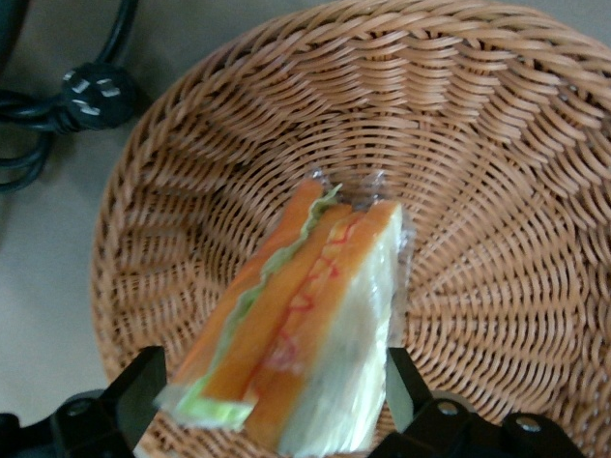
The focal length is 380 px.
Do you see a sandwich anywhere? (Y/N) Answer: Y
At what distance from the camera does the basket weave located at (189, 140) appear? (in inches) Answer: 7.2 inches
